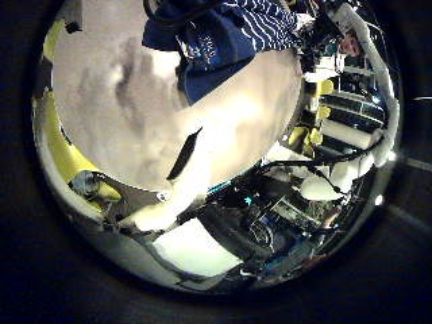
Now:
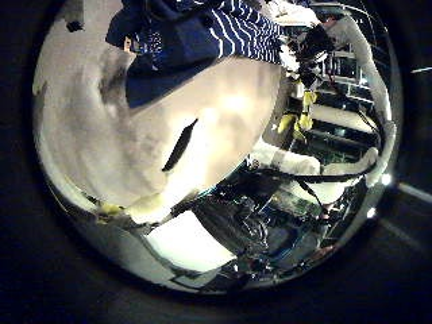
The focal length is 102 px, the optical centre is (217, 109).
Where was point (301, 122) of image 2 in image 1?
[312, 136]
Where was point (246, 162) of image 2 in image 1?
[260, 162]
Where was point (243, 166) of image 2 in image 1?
[257, 166]
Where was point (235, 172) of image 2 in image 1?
[249, 170]
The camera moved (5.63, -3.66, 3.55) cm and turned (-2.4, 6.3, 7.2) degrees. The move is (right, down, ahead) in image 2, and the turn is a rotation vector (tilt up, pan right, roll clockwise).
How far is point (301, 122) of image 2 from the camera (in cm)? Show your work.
In image 1: (312, 136)
Lens distortion: too large to triangulate
Depth by eye ≈ 268.3 cm
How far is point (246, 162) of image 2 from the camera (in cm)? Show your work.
In image 1: (260, 162)
Lens distortion: too large to triangulate
Depth by eye ≈ 46.1 cm
